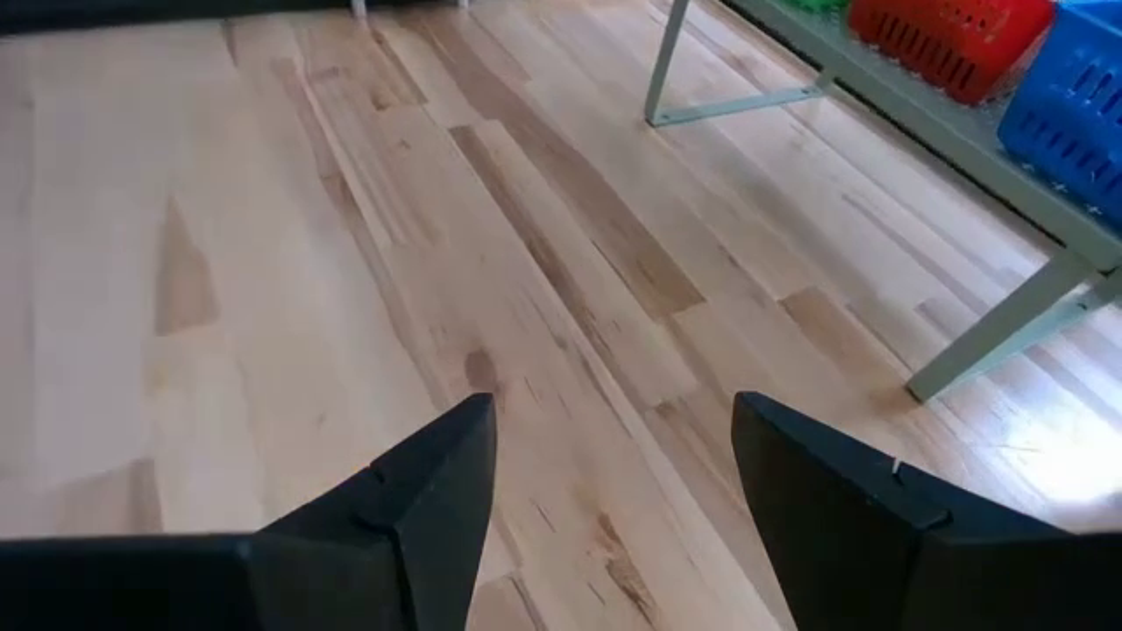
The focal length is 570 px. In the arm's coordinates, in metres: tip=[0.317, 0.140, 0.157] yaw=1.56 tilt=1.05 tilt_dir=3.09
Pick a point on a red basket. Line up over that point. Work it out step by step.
Red basket: pixel (959, 41)
Where the gripper would land: (567, 612)
Error right in the picture ≈ 0.182 m
Error up in the picture ≈ 0.226 m
Picture right, in the arm's axes = (cos(yaw), sin(yaw)) = (cos(1.56), sin(1.56)) = (0.011, 1.000)
Picture up, in the arm's axes = (-sin(yaw), cos(yaw)) = (-1.000, 0.011)
Move = error right × picture right + error up × picture up = 0.182 × (0.011, 1.000) + 0.226 × (-1.000, 0.011) = (-0.224, 0.184) m
Target = tip + move = (0.317, 0.140) + (-0.224, 0.184) = (0.093, 0.324) m
Length of the move = √((-0.224)² + 0.184²) = 0.290 m
Lined up before the move (within 0.02 m)? 0.290 ≥ 0.02, so no
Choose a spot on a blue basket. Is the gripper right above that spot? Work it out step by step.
Blue basket: pixel (1061, 123)
Where the gripper would land: (567, 612)
Error right in the picture ≈ 0.197 m
Error up in the picture ≈ 0.158 m
Picture right, in the arm's axes = (cos(yaw), sin(yaw)) = (cos(1.56), sin(1.56)) = (0.011, 1.000)
Picture up, in the arm's axes = (-sin(yaw), cos(yaw)) = (-1.000, 0.011)
Move = error right × picture right + error up × picture up = 0.197 × (0.011, 1.000) + 0.158 × (-1.000, 0.011) = (-0.156, 0.199) m
Target = tip + move = (0.317, 0.140) + (-0.156, 0.199) = (0.161, 0.339) m
Length of the move = √((-0.156)² + 0.199²) = 0.253 m
Lined up (within 0.02 m)? 0.253 ≥ 0.02, so no
